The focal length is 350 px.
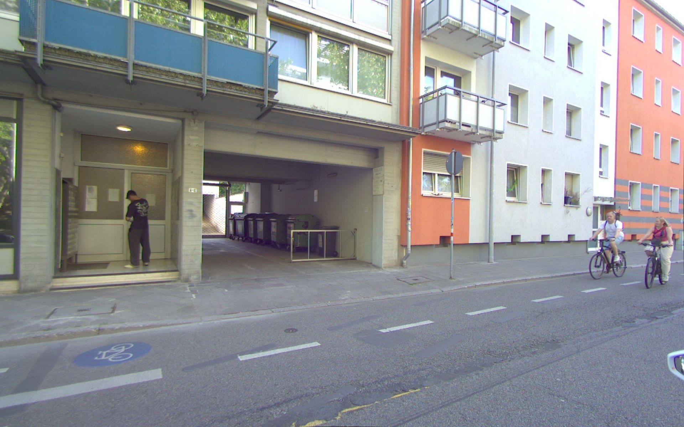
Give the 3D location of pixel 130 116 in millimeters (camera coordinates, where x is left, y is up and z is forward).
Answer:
(4473, 2001, 7332)

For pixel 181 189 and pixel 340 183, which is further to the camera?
pixel 340 183

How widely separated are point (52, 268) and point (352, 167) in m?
8.09

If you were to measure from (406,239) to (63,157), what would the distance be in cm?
881

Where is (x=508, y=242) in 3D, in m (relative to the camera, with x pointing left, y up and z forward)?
(-6.13, -0.93, 13.08)

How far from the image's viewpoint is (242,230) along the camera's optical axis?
1809 cm

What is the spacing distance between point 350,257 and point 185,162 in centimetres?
583

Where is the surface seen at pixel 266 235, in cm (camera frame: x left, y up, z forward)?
(360, -85, 1611)

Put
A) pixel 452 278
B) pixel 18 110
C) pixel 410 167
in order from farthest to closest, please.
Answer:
pixel 410 167 > pixel 452 278 > pixel 18 110

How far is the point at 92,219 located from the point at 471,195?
10960 millimetres

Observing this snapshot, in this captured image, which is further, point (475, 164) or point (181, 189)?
point (475, 164)

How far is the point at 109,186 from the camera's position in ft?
29.0

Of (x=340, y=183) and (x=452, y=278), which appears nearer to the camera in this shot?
(x=452, y=278)

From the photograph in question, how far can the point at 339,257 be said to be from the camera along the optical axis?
11185mm

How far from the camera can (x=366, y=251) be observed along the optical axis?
1097 cm

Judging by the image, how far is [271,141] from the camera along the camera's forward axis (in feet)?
29.4

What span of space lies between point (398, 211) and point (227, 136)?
5103mm

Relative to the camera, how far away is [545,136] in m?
13.9

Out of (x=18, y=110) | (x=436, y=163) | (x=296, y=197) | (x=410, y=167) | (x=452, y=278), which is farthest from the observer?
(x=296, y=197)

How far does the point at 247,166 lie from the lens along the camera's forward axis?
13.2 metres

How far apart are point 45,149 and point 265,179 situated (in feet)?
33.1

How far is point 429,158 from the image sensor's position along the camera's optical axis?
11.2 metres

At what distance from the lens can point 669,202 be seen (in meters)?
20.7
